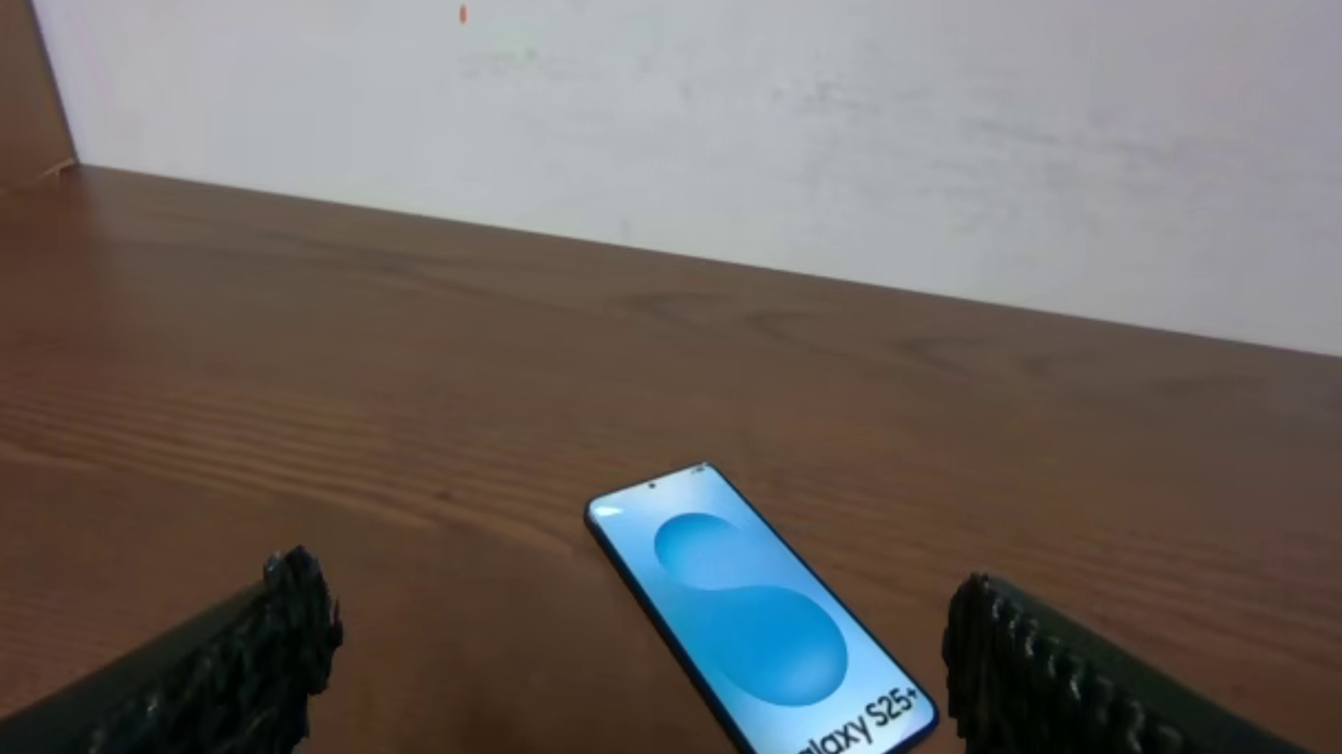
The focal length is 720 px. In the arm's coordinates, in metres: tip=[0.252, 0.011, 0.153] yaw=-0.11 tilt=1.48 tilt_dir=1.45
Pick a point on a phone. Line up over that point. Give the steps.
Phone: pixel (808, 693)
Spot straight below the gripper: below the picture
Gap right in the picture ~ 0.082 m
Gap up in the picture ~ 0.098 m
Picture right, in the arm's axes = (cos(yaw), sin(yaw)) = (cos(-0.11), sin(-0.11)) = (0.994, -0.110)
Picture up, in the arm's axes = (-sin(yaw), cos(yaw)) = (0.110, 0.994)
Move = gap right * picture right + gap up * picture up = 0.082 * (0.994, -0.110) + 0.098 * (0.110, 0.994) = (0.092, 0.088) m
Target = tip + move = (0.252, 0.011) + (0.092, 0.088) = (0.344, 0.099) m
Length of the move = sqrt(0.092**2 + 0.088**2) = 0.127 m
Lined up before the move (within 0.02 m)? 0.127 >= 0.02, so no
